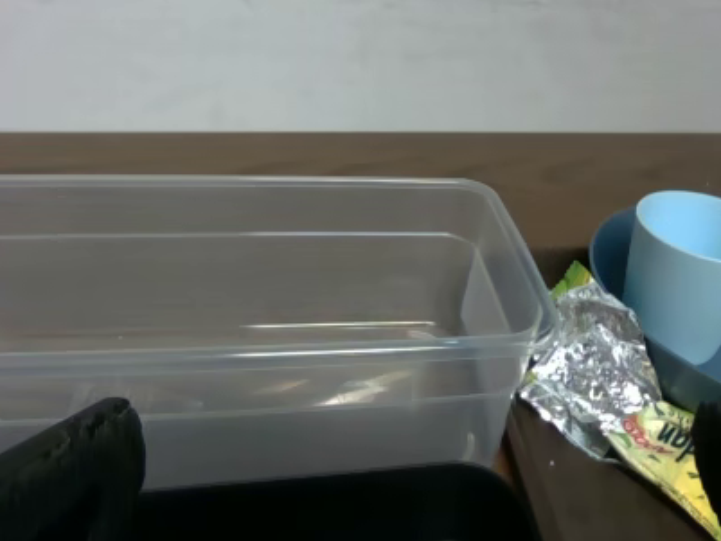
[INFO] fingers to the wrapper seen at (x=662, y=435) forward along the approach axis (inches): 5.4
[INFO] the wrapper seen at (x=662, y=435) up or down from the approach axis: down
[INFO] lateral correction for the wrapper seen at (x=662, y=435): right
